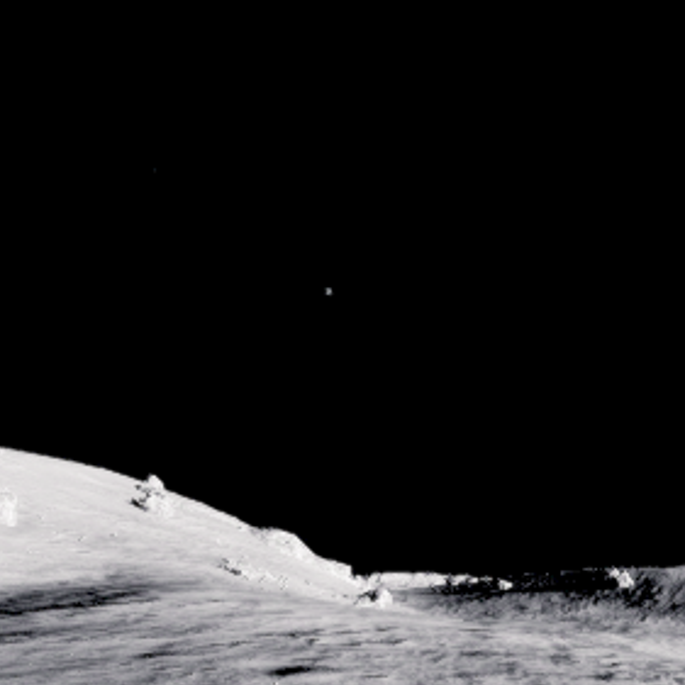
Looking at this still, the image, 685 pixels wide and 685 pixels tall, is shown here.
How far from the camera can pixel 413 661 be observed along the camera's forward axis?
46.4 feet

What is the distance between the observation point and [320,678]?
11.3 m

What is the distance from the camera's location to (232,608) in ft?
80.0

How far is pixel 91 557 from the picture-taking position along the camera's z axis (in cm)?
5176

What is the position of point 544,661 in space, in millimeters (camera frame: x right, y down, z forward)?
(4148, 6637, 15643)

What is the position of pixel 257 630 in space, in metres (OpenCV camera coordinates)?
(-2.09, 7.13, 18.12)

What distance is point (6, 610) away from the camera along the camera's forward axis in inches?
959

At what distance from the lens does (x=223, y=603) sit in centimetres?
2614

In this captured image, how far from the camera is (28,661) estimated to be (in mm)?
12336

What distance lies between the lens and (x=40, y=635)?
54.7ft

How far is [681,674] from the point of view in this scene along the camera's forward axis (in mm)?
16442
